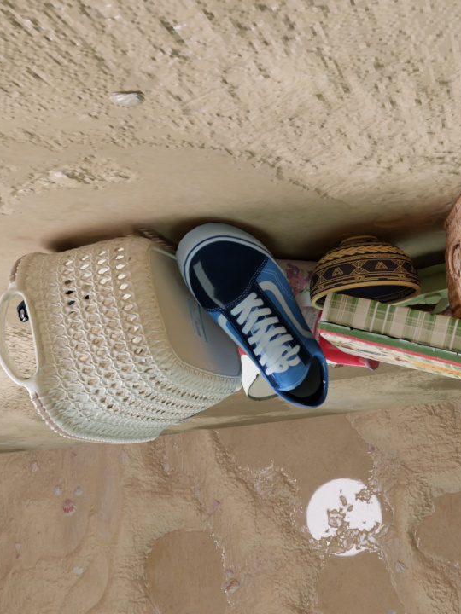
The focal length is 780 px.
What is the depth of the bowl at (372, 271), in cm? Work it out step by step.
Opposite edges: (309, 283), (417, 274)
True size parallel to the image plane ≈ 11.1 cm
Apparent size = √((417 - 309)² + (283 - 274)²) = 108 px
Depth = focal length · true size / apparent size = 780 · 11.1 / 108 = 80.2 cm
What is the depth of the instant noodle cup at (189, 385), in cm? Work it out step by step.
Opposite edges: (136, 416), (241, 363)
True size parallel to the image plane ≈ 17.1 cm
Apparent size = √((241 - 136)² + (416 - 363)²) = 118 px
Depth = focal length · true size / apparent size = 780 · 17.1 / 118 = 113.0 cm
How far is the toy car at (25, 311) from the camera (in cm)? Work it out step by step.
Opposite edges: (19, 320), (87, 295)
True size parallel to the image plane ≈ 7.9 cm
Apparent size = √((87 - 19)² + (320 - 295)²) = 72 px
Depth = focal length · true size / apparent size = 780 · 7.9 / 72 = 85.6 cm
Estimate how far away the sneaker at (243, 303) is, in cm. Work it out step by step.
Opposite edges: (188, 231), (327, 394)
True size parallel to the image plane ≈ 20.7 cm
Apparent size = √((327 - 188)² + (394 - 231)²) = 214 px
Depth = focal length · true size / apparent size = 780 · 20.7 / 214 = 75.4 cm
